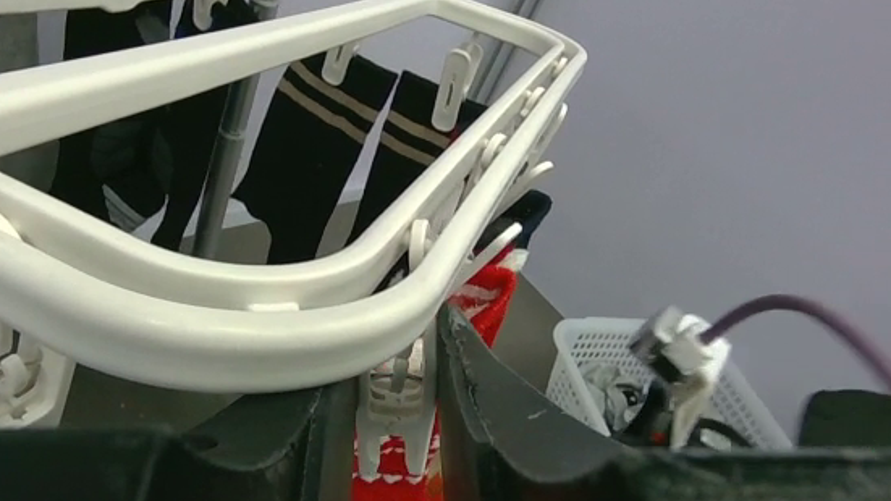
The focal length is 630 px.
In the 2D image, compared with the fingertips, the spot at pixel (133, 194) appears higher.
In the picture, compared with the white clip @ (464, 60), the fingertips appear lower.
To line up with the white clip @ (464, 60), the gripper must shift right.
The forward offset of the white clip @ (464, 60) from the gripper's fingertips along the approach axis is 22.5 cm.
